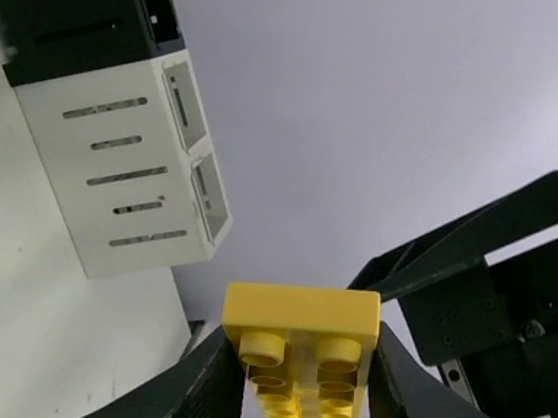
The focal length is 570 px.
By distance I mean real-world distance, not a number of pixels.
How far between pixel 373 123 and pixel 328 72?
0.280ft

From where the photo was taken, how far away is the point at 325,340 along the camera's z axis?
0.116 metres

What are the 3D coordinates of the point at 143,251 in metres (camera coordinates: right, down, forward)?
(-0.129, 0.041, 0.559)

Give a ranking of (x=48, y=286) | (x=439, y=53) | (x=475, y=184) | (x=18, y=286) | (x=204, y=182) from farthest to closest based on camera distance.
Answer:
(x=475, y=184) > (x=439, y=53) > (x=204, y=182) > (x=48, y=286) > (x=18, y=286)

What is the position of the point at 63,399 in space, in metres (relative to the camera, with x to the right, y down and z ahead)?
(-0.188, 0.167, 0.502)

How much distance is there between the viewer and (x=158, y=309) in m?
0.728

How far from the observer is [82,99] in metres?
0.517

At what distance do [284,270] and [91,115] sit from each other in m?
0.384

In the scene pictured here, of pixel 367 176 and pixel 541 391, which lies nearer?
pixel 541 391

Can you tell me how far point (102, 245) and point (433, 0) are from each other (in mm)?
465

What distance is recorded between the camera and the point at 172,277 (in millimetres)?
794

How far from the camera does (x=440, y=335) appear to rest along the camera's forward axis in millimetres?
263

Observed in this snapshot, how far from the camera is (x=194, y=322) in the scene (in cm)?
86.4

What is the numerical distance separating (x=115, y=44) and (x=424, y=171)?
42.1 centimetres

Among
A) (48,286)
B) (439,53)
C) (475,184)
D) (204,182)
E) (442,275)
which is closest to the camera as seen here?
(442,275)

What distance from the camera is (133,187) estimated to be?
0.539 meters

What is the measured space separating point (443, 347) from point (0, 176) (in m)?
0.386

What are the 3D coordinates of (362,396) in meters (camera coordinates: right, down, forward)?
(0.022, 0.049, 0.144)

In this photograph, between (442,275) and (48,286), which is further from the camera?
(48,286)

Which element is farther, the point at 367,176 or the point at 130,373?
the point at 367,176

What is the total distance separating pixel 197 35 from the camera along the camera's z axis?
729 mm

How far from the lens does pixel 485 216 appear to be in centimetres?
23.2

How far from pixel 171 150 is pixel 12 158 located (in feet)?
0.428
